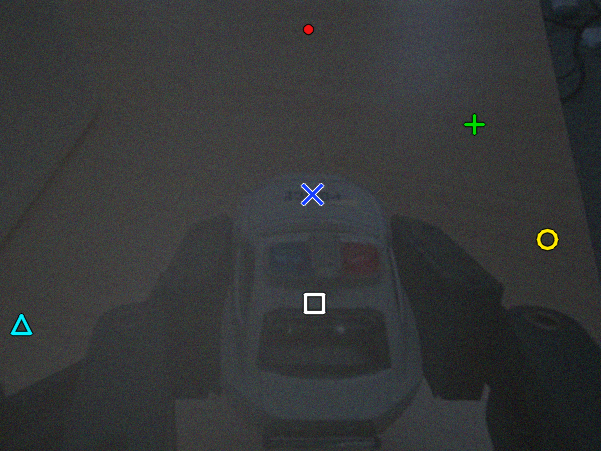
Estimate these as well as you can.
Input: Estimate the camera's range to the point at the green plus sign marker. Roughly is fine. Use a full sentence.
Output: The distance from the camera to the point at the green plus sign marker is 23 cm.
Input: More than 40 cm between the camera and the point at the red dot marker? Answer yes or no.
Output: No
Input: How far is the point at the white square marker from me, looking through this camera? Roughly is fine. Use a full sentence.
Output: The z-distance from the camera to the point at the white square marker is 7 cm.
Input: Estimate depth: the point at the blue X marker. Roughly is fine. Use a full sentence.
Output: The camera sees the point at the blue X marker at a depth of 9 cm.
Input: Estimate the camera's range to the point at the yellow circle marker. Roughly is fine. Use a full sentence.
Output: Along the camera's viewing axis, the point at the yellow circle marker is 19 cm out.
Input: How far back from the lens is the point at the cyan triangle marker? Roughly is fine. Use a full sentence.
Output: The point at the cyan triangle marker has a depth from the camera of 18 cm.
